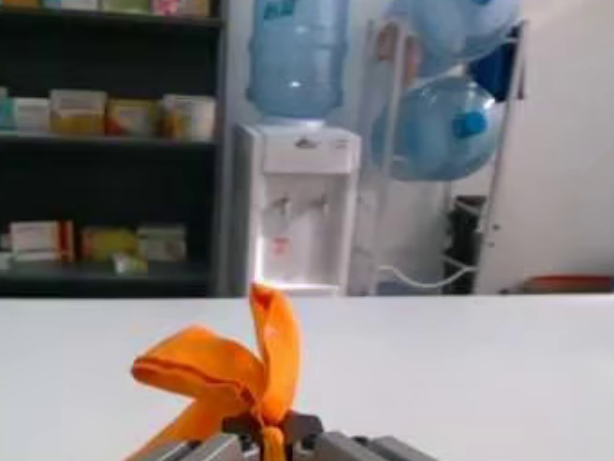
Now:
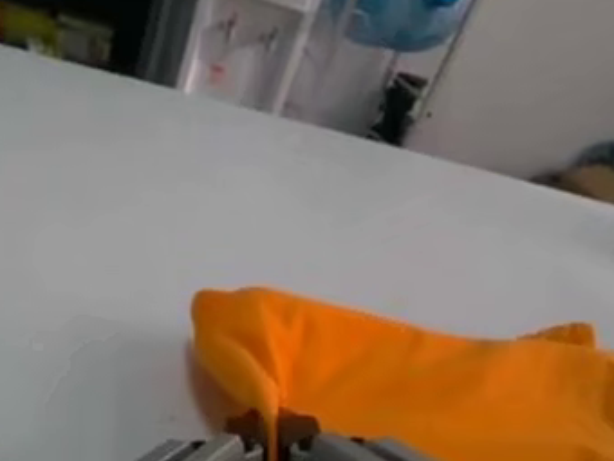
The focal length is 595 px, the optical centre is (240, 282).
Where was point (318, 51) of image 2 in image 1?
[371, 197]
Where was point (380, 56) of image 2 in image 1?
[432, 188]
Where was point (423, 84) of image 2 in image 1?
[482, 201]
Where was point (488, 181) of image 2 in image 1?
[540, 308]
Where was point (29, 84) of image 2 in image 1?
[105, 331]
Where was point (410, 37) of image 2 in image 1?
[454, 165]
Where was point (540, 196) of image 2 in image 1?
[600, 307]
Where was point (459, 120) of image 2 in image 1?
[531, 222]
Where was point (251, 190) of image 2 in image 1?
hidden
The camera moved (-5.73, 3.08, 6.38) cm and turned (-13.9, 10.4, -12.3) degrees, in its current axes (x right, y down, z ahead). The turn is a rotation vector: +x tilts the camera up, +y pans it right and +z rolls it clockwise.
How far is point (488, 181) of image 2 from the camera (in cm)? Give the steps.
Same point in image 1: (540, 308)
Lens distortion: small
Without the rotation = (540, 308) rotated by (13.9, -10.4, 12.3) degrees = (420, 215)
Parallax in x = 420 − 488 = -68 px
Pixels from centre = 420 − 240 = 180 px
Depth = (focal length × move right − pixels from centre × move ahead) / parallax = (595 × (-5.73) − 180 × 6.38) / (-68) = (-3409.35 − 1148.4) / (-68) = -4557.75 / (-68) = 67.0 cm
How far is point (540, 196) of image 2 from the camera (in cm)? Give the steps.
Same point in image 1: (600, 307)
Lens distortion: small
Without the rotation = (600, 307) rotated by (13.9, -10.4, 12.3) degrees = (470, 226)
Parallax in x = 470 − 540 = -70 px
Pixels from centre = 470 − 240 = 230 px
Depth = (focal length × move right − pixels from centre × move ahead) / parallax = (595 × (-5.73) − 230 × 6.38) / (-70) = (-3409.35 − 1467.4) / (-70) = -4876.75 / (-70) = 69.7 cm
